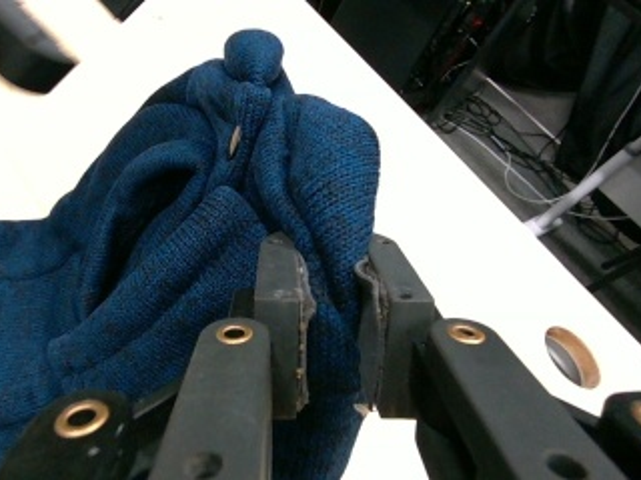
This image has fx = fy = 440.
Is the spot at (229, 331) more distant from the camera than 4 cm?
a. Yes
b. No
a
